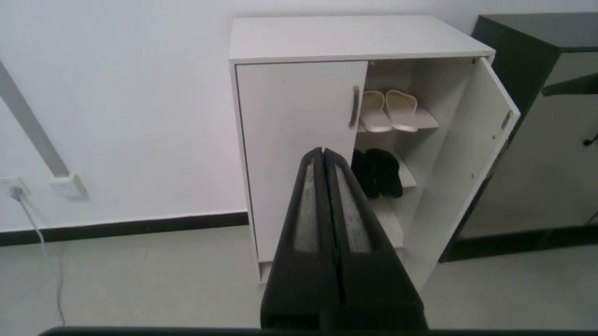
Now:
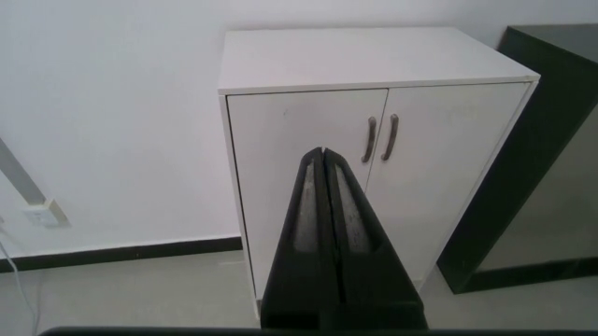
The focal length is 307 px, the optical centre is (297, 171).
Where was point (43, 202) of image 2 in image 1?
[67, 174]
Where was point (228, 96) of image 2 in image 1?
[237, 65]
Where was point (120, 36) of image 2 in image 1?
[142, 23]
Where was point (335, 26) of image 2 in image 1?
[327, 15]
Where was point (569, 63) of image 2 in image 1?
[525, 44]
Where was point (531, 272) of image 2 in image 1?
[509, 242]
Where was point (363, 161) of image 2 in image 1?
[350, 126]
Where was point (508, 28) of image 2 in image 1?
[480, 17]
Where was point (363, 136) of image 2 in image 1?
[348, 103]
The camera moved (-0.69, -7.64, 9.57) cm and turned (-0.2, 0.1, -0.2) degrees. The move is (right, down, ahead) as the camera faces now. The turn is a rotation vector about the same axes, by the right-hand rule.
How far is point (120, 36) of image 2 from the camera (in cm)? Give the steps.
Match in image 1: (142, 23)
Lens distortion: small
Corrected for the turn = (142, 23) rotated by (0.2, -0.1, 0.2) degrees = (142, 21)
Disparity in x = 142 - 120 = 22 px
Pixels from centre = 142 - 297 = -155 px
Depth = (focal length * move right - pixels from centre * move ahead) / disparity = (307 * (-0.69) - (-155) * 9.57) / 22 = (-211.83 - (-1483.35)) / 22 = 1271.52 / 22 = 57.8 cm
